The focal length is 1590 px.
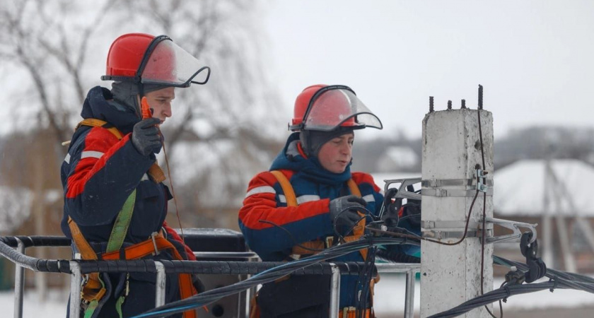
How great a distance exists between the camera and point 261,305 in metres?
7.73

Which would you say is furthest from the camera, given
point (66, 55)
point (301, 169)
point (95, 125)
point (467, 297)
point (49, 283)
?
point (49, 283)

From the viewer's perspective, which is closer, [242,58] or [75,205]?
[75,205]

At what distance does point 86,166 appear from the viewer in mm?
6172

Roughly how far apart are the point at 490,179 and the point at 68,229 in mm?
1943

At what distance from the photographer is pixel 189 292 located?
23.5 ft

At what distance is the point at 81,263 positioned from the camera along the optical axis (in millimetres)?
5668

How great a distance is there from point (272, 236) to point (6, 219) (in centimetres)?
2869

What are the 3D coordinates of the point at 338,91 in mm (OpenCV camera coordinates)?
(219, -358, 8445)

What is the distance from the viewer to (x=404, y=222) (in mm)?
7352

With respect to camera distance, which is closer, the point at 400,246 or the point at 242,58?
the point at 400,246

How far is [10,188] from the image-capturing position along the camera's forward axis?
3287cm

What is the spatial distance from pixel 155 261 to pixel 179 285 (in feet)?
4.35

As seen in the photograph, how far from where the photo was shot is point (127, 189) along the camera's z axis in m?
5.95

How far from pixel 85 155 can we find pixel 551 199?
6547cm

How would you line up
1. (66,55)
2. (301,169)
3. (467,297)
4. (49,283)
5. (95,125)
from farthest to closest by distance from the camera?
(49,283), (66,55), (301,169), (95,125), (467,297)

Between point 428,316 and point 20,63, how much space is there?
87.6 ft

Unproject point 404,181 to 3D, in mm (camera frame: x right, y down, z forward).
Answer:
(438, 94, 6512)

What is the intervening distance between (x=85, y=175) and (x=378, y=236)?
45.2 inches

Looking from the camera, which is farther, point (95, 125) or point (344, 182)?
point (344, 182)

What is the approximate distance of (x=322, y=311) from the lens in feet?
24.7

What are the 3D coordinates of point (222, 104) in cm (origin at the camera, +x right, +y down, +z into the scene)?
(-159, -115, 3400)

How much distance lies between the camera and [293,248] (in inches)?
303
